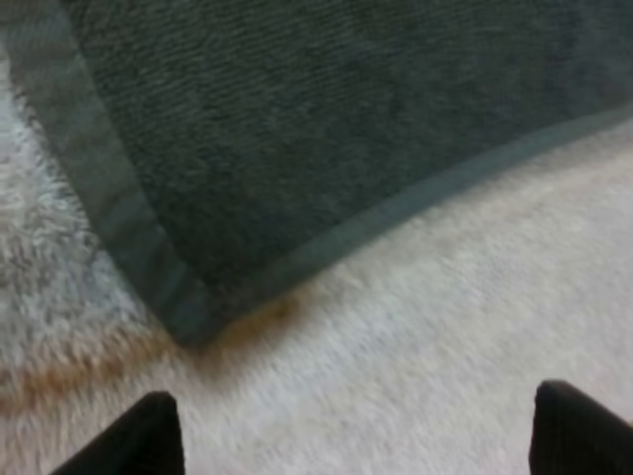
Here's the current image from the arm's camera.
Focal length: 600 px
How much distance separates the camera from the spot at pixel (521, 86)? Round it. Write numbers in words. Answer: twenty centimetres
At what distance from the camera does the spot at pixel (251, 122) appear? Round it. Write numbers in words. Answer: fifteen centimetres
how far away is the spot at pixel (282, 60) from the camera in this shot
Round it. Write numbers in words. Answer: fifteen centimetres
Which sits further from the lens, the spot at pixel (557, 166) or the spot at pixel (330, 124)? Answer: the spot at pixel (557, 166)
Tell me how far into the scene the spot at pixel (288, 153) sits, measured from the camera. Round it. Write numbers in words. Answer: sixteen centimetres
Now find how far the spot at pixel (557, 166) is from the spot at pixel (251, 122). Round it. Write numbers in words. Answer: thirteen centimetres
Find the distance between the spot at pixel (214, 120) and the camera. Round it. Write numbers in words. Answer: fourteen centimetres
